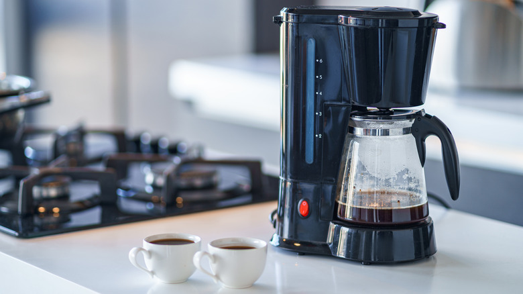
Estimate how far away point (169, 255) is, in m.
1.62
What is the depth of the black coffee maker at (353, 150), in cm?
171.3
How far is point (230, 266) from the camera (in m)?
1.60
